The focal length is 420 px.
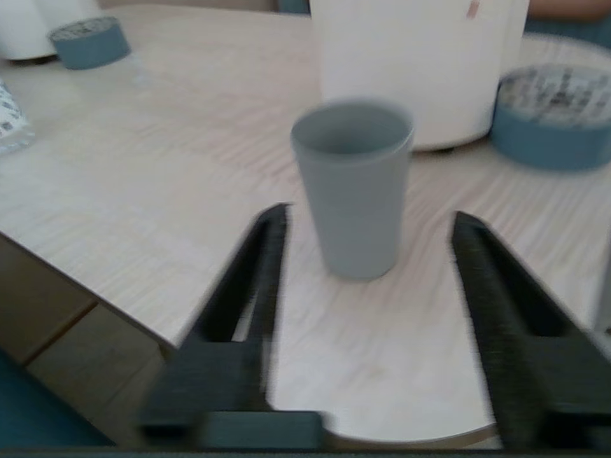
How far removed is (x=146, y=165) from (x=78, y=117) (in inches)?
8.14

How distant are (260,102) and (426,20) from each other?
291 mm

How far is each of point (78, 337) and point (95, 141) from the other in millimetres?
914

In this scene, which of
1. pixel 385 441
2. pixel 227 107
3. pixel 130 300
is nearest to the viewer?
pixel 385 441

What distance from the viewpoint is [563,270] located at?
27.3 centimetres

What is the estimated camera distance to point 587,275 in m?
0.266

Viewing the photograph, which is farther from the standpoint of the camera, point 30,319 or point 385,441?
point 30,319

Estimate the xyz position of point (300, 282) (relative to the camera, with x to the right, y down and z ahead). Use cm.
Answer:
(-0.3, 3.9, 29.8)

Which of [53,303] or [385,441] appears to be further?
[53,303]

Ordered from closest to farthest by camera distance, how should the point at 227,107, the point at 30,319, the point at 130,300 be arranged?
the point at 130,300 → the point at 227,107 → the point at 30,319

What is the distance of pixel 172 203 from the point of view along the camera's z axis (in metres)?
0.405

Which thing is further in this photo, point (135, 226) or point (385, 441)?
point (135, 226)

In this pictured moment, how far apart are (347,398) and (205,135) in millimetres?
377

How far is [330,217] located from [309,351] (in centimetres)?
8.3

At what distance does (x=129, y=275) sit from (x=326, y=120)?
0.200 metres

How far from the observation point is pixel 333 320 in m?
0.266

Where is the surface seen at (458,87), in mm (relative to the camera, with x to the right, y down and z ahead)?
(131, -122, 348)

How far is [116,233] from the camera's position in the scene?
37.9cm

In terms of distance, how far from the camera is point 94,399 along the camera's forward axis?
1.068 meters

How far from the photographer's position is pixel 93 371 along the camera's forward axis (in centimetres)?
113.4

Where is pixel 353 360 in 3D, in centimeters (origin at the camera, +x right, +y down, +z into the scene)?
(2.8, 7.7, 24.1)

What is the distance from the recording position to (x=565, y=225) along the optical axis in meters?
0.309

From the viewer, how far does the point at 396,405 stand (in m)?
0.218
